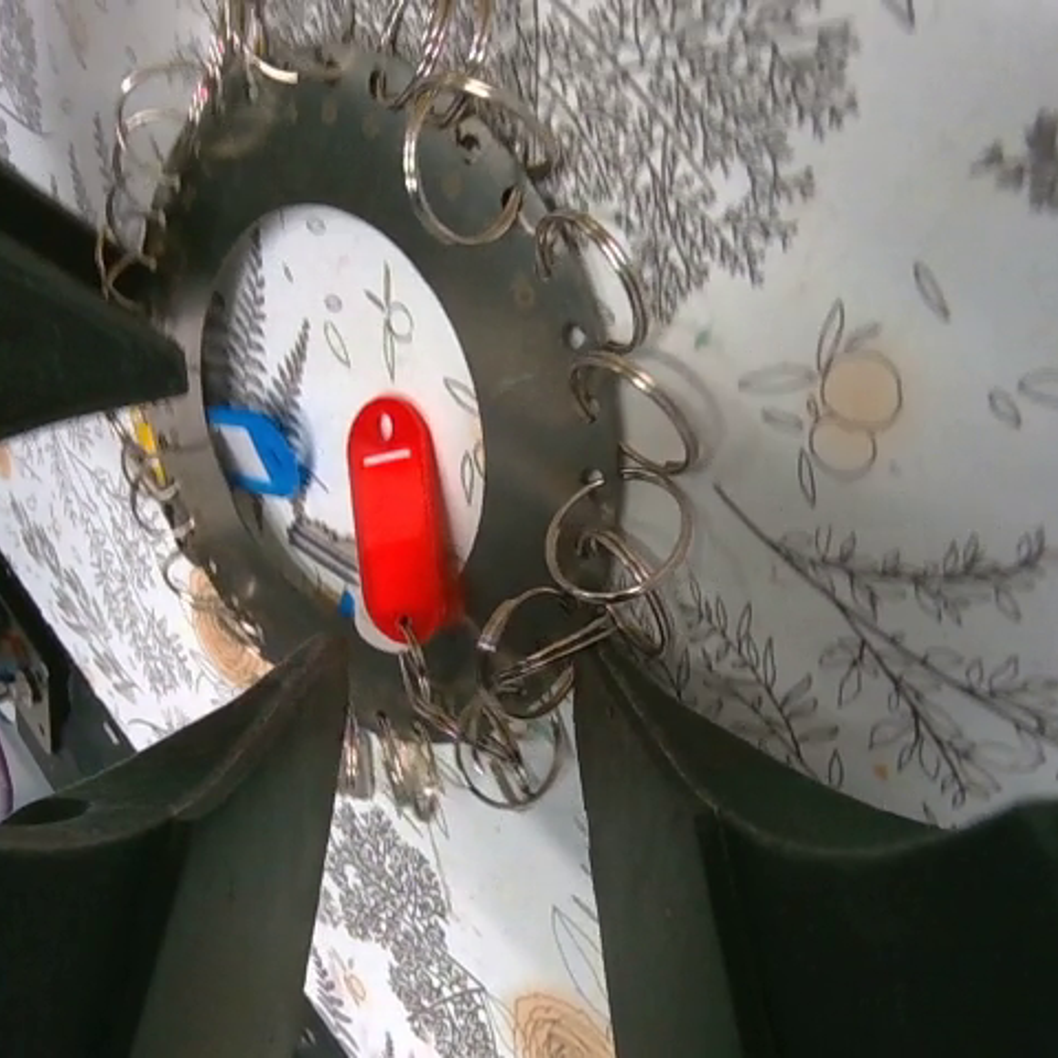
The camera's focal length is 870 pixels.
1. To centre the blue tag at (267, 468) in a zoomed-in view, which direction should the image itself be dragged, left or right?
right
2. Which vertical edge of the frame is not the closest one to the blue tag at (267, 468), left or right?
right
